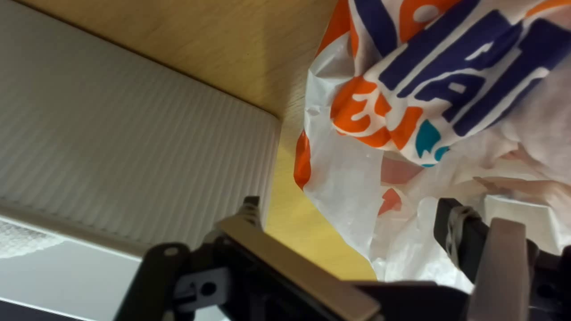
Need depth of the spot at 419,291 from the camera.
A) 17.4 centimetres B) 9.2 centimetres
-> B
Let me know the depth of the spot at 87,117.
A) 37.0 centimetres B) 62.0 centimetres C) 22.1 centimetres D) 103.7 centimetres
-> C
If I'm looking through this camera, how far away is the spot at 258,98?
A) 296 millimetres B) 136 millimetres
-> A
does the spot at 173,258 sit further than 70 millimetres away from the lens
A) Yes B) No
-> A
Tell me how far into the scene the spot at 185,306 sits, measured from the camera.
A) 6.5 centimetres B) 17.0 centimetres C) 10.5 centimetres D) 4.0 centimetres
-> C
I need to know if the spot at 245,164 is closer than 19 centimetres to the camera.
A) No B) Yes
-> A
